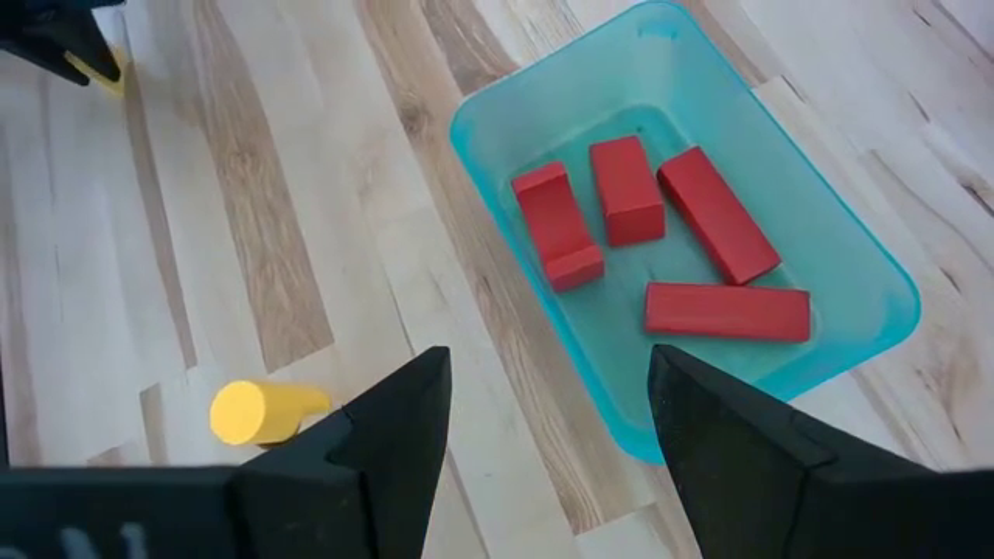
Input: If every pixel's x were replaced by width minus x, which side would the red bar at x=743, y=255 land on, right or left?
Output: Left.
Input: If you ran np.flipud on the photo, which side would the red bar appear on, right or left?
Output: Right.
